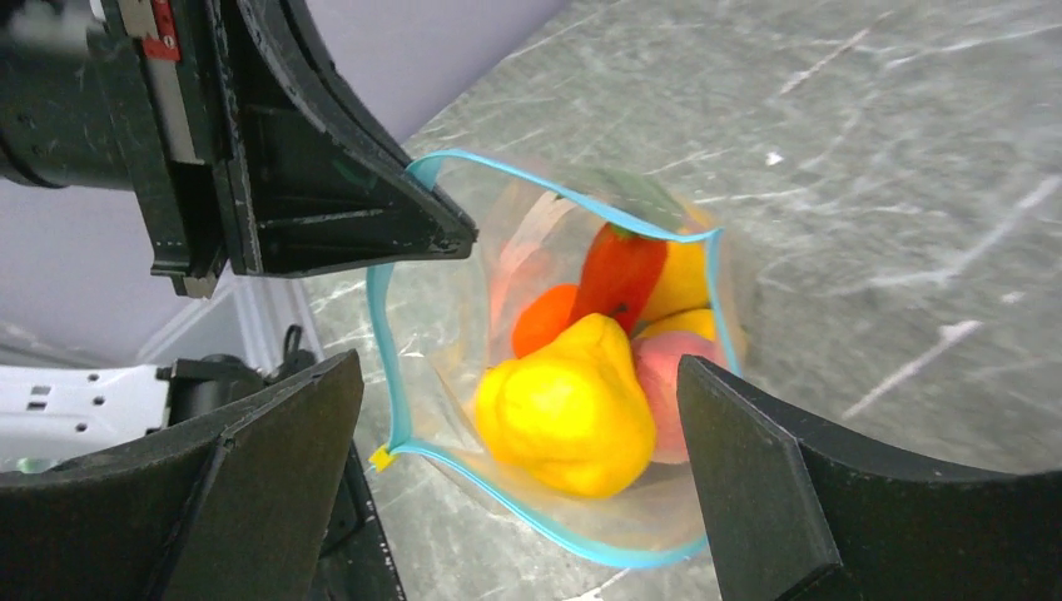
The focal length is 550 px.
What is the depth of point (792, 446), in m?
0.08
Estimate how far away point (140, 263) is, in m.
0.62
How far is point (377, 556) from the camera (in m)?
0.44
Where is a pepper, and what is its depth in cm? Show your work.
Position in the image: (625, 256)
Edge pixels: (581, 270), (650, 292)
Size in the image = sqrt((650 - 581)**2 + (292 - 270)**2) = 72 px
Real size ~ 4.1 cm
Distance = focal length * real size / size in the image = 550 * 4.1 / 72 = 31.3 cm
